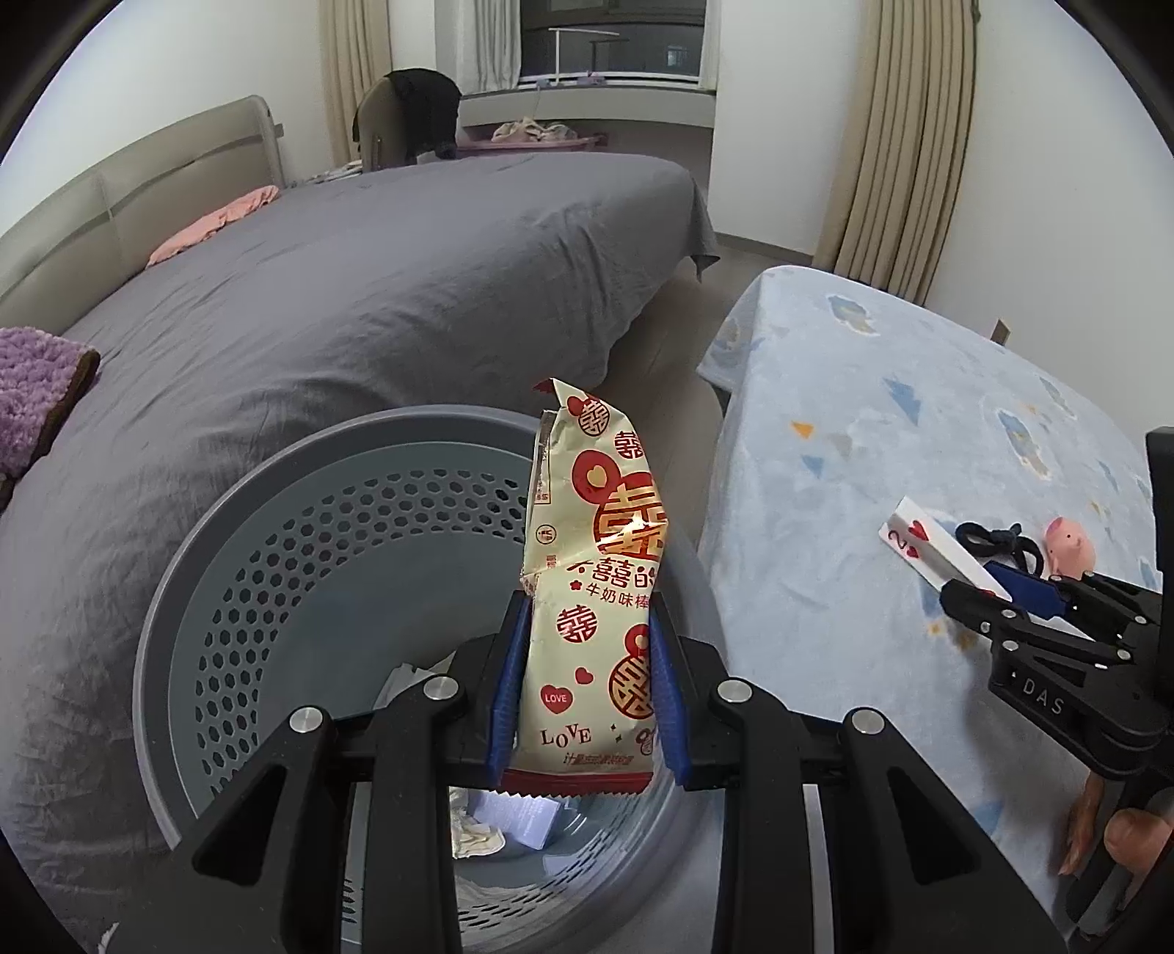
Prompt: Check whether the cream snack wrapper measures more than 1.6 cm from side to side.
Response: yes

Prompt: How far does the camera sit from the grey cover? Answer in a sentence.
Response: Measured from the camera, the grey cover is 33.6 cm away.

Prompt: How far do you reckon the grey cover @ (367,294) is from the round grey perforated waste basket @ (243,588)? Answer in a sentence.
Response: From the grey cover to the round grey perforated waste basket it is 26.7 cm.

